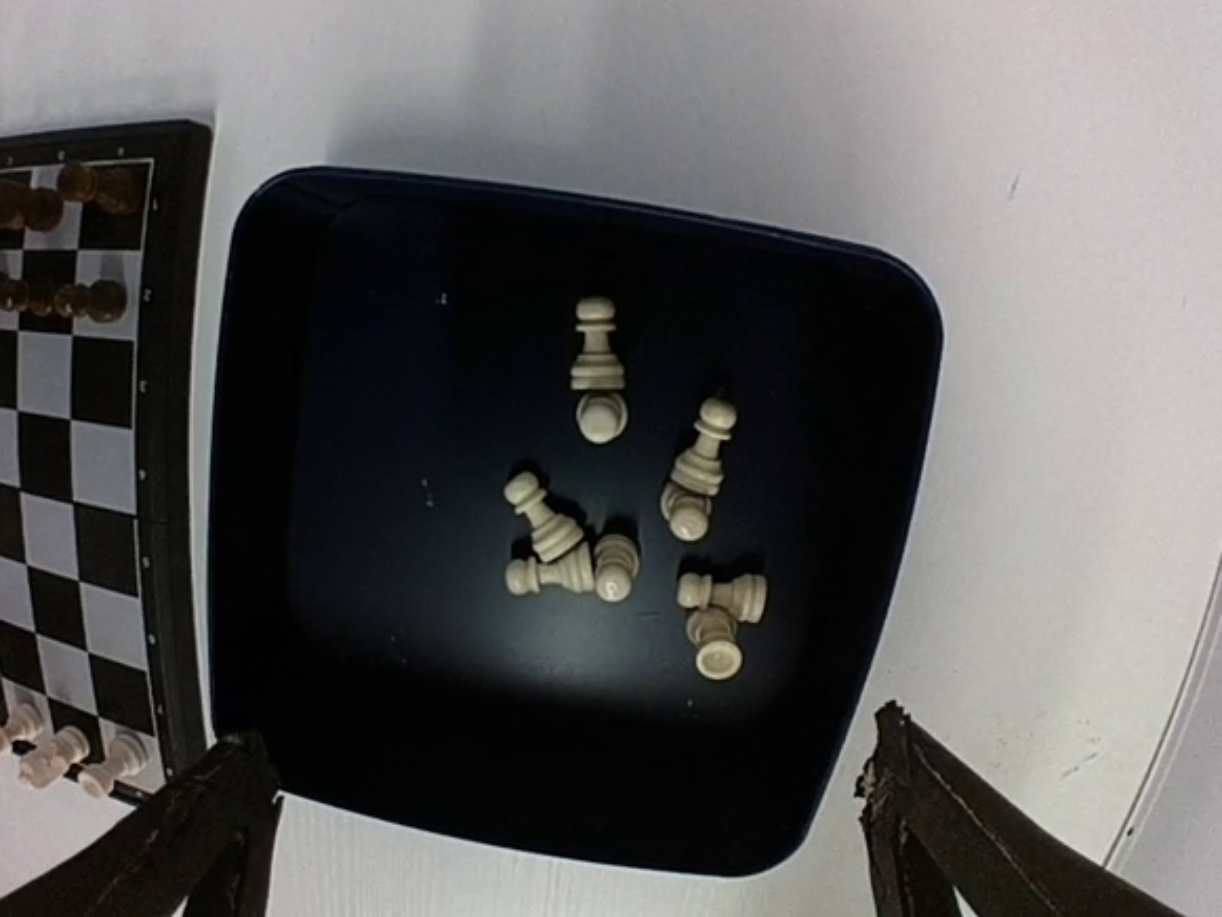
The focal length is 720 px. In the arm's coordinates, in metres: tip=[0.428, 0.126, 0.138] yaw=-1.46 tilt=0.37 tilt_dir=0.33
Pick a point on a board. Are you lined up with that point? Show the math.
Board: pixel (49, 421)
Where the gripper would land: (601, 534)
Error right in the image ≈ -0.209 m
Error up in the image ≈ 0.037 m
Image right, in the arm's axes = (cos(yaw), sin(yaw)) = (cos(-1.46), sin(-1.46)) = (0.111, -0.994)
Image up, in the arm's axes = (-sin(yaw), cos(yaw)) = (0.994, 0.111)
Move = error right × image right + error up × image up = -0.209 × (0.111, -0.994) + 0.037 × (0.994, 0.111) = (0.014, 0.212) m
Goal = tip + move = (0.428, 0.126) + (0.014, 0.212) = (0.442, 0.338) m
Distance to move = √(0.014² + 0.212²) = 0.212 m
Lined up (within 0.02 m)? 0.212 ≥ 0.02, so no
